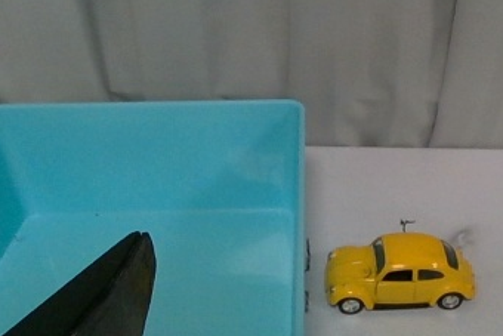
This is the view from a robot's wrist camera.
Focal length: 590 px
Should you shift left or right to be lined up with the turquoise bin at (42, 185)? left
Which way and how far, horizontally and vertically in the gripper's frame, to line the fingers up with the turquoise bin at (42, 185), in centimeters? left: 24.1 centimeters, then down: 22.1 centimeters
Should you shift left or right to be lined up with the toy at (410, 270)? right
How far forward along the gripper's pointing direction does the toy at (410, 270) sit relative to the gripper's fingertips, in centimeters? 21.2 centimeters
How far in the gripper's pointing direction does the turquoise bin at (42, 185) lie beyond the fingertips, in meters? 0.306 meters
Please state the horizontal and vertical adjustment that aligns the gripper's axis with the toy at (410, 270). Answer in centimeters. right: 4.6 centimeters, then down: 22.0 centimeters
